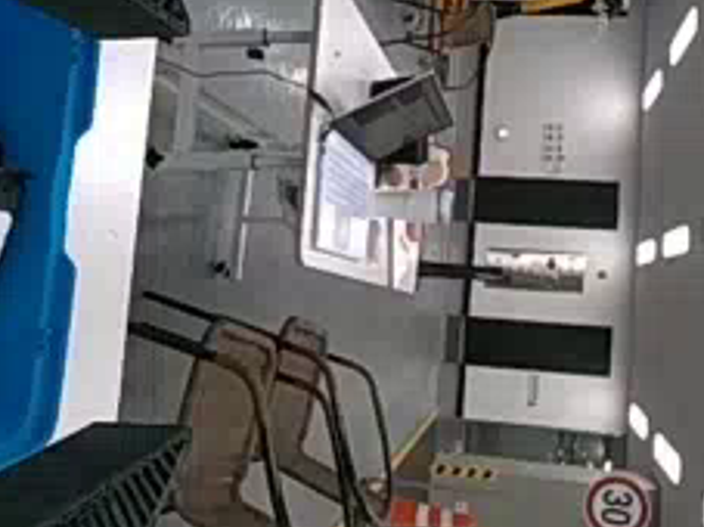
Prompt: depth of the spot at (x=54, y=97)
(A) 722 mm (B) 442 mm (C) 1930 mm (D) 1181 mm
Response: (B)

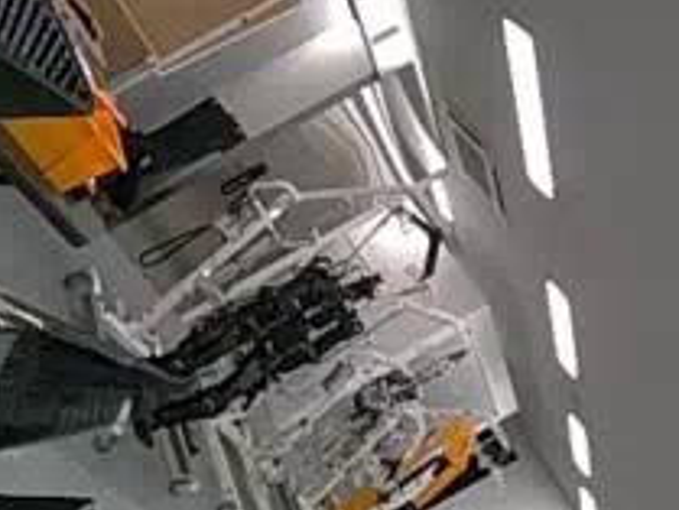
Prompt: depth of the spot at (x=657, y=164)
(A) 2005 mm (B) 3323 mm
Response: (B)

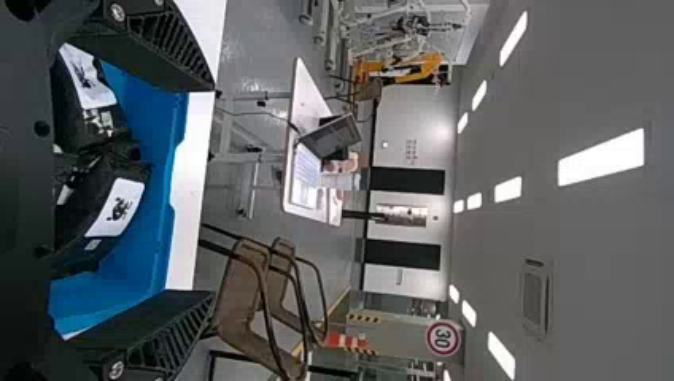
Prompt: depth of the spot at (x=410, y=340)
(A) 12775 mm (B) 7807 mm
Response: (B)

